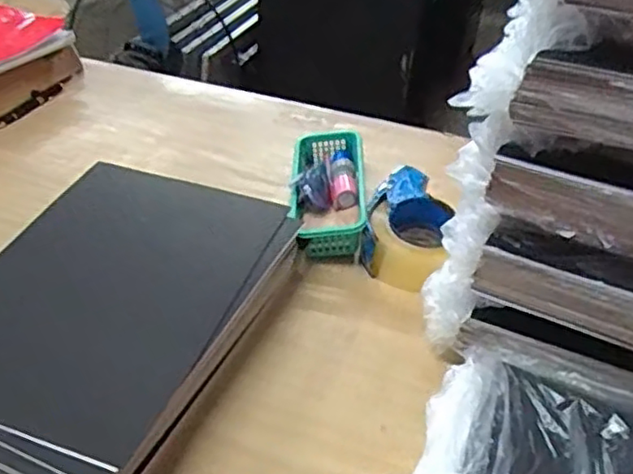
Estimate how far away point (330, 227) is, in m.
0.79
